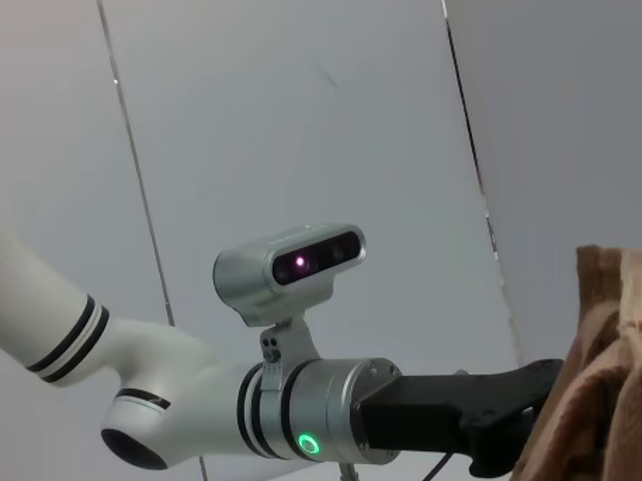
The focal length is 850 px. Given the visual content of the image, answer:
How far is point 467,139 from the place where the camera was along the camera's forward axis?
104.4 centimetres

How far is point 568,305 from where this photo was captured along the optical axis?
3.127ft

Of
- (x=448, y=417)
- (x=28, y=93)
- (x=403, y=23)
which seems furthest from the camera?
(x=403, y=23)

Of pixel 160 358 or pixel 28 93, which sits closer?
pixel 160 358

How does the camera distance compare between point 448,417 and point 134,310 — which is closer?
point 448,417

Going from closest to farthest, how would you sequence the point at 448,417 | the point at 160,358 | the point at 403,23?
the point at 448,417 < the point at 160,358 < the point at 403,23

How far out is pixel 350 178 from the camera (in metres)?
0.989

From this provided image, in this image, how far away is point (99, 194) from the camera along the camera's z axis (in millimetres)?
892

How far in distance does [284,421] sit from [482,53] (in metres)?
0.598

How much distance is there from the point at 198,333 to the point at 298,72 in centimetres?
31.6

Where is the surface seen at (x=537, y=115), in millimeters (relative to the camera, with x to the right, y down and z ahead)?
(234, -135, 929)

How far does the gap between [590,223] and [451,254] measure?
190 millimetres

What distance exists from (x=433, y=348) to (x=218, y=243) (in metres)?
0.291

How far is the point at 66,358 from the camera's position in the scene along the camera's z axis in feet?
1.913

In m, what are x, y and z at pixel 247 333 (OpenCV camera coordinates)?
(-0.081, 0.103, 0.942)

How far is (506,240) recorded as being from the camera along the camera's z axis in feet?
3.374

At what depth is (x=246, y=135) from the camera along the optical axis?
94.8cm

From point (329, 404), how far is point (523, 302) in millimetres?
563

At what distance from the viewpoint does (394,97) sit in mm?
1010

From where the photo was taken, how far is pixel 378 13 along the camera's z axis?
39.61 inches

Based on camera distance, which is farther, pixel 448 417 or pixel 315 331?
pixel 315 331

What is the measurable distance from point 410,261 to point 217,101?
29.4 centimetres

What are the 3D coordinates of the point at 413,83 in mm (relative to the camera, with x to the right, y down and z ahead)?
(111, -188, 1019)
